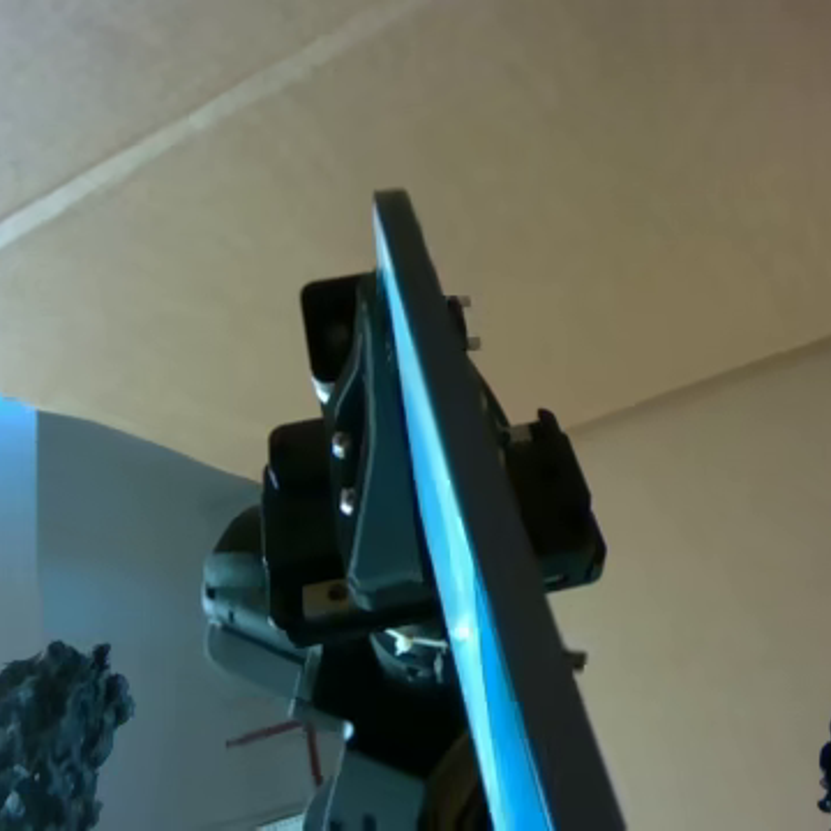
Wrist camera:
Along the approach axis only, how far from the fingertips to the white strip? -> 38.2 cm
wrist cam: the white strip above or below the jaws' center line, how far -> up: 5.5 cm
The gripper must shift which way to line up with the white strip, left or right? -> left
